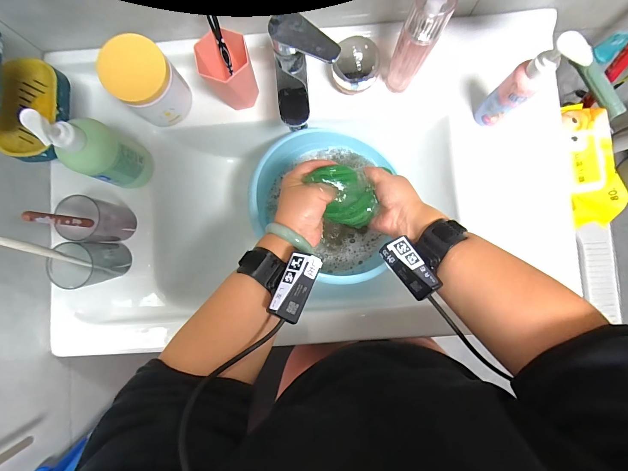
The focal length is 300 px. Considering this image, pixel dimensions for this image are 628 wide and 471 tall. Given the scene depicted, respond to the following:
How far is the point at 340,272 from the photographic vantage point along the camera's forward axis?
1.772 feet

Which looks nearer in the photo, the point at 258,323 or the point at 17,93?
the point at 258,323

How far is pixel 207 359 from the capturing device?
275 millimetres

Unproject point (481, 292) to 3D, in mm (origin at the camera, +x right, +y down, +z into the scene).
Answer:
(162, 55, 291)

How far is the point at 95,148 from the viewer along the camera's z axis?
368 mm

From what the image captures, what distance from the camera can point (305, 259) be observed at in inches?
12.10

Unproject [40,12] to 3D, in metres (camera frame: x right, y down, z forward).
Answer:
(-0.380, -0.310, 0.418)

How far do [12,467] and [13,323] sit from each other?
188 mm

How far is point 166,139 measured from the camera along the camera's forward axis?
0.515 m

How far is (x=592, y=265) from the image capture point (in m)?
1.224

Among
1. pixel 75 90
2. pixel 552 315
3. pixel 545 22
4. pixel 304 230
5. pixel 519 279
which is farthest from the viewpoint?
pixel 75 90

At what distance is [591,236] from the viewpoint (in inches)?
47.61

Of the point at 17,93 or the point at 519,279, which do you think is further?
the point at 17,93

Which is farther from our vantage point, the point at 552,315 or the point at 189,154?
the point at 189,154

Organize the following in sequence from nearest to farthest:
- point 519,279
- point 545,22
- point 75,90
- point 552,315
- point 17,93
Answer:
point 552,315 < point 519,279 < point 17,93 < point 545,22 < point 75,90

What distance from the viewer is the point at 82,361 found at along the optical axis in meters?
0.526

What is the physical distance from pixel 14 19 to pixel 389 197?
1.890 feet

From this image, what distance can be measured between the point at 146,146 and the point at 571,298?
1.928 feet

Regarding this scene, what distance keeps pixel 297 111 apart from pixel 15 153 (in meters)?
0.371

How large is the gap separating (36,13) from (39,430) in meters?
0.603

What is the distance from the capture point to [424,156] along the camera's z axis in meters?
0.517

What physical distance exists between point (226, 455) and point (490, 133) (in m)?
0.532

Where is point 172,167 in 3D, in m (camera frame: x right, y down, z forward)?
(-0.247, -0.119, 0.527)
